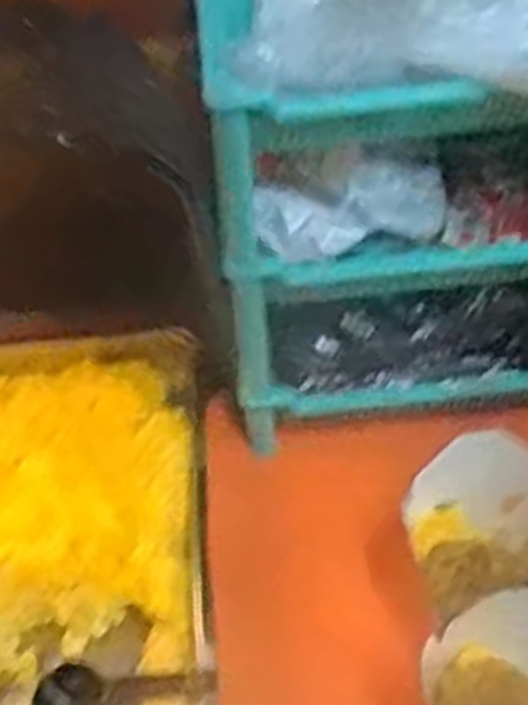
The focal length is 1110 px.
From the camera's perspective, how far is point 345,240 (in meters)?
0.775

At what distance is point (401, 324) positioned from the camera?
2.920 ft

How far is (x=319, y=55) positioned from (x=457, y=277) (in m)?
0.215

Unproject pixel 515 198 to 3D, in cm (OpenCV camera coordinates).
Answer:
(19.4, -11.8, 86.4)

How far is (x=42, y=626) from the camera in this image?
0.779 meters

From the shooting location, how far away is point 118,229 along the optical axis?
3.517ft

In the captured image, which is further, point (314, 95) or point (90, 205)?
point (90, 205)

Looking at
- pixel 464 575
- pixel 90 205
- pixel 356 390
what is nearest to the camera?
pixel 464 575

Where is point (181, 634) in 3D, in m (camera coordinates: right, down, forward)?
(-0.058, 0.196, 0.763)

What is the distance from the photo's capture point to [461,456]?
76.8 cm

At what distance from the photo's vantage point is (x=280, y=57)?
68.0cm

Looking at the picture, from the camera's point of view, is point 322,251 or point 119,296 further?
point 119,296

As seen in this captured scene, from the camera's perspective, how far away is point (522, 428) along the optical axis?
0.904m

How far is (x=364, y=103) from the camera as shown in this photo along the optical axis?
0.695 m

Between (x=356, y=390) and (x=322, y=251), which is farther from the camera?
(x=356, y=390)

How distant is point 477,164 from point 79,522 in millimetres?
402

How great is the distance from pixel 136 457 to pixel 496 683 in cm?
32.8

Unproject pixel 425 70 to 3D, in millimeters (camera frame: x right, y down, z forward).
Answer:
(99, -174, 690)

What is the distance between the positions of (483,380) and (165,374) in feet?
0.844

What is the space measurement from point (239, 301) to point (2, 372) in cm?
25.8

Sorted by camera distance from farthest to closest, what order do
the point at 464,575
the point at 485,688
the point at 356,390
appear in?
the point at 356,390, the point at 464,575, the point at 485,688

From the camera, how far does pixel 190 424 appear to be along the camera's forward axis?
2.905 ft

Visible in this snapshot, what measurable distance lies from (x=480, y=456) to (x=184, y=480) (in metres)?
0.224
